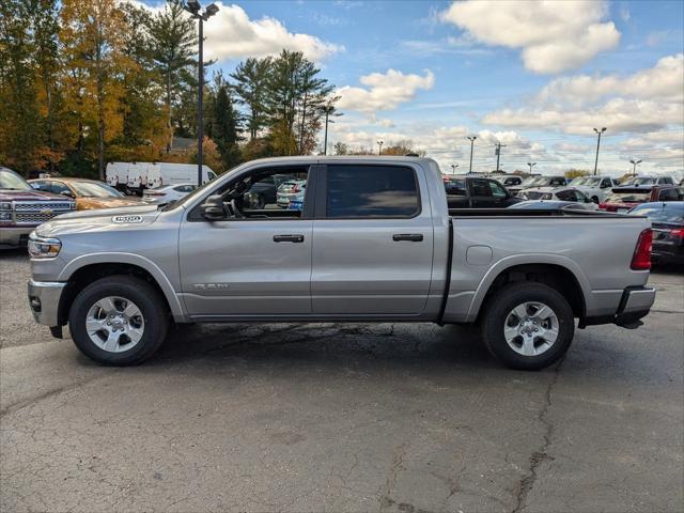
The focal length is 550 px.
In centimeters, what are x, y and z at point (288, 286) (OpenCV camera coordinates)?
(-47, 27, 480)

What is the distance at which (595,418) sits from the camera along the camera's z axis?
160 inches

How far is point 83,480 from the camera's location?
122 inches

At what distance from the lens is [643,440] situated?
372cm

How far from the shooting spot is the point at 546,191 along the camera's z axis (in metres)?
22.6

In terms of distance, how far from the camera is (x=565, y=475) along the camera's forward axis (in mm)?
3256

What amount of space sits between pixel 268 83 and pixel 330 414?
5891cm

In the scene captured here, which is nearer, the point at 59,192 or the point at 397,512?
the point at 397,512

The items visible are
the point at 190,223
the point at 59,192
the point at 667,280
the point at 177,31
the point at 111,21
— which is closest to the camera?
the point at 190,223

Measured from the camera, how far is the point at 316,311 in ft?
16.1

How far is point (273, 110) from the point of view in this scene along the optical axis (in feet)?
194

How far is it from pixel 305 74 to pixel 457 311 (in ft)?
188

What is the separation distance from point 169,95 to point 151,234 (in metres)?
56.1

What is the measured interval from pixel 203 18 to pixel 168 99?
41151mm

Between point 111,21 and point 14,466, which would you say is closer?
point 14,466

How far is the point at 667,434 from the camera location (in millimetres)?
3830

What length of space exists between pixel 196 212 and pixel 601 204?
1718 centimetres

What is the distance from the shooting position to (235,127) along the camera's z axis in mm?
66500

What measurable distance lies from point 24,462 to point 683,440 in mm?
4275

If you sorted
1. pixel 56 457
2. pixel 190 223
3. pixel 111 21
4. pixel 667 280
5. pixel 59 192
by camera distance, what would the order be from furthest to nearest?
pixel 111 21
pixel 59 192
pixel 667 280
pixel 190 223
pixel 56 457

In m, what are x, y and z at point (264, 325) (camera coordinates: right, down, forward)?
(-0.91, 0.81, 6.38)

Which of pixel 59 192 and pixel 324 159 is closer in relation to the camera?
pixel 324 159

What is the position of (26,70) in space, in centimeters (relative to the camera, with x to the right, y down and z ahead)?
(-1522, -899, 2627)
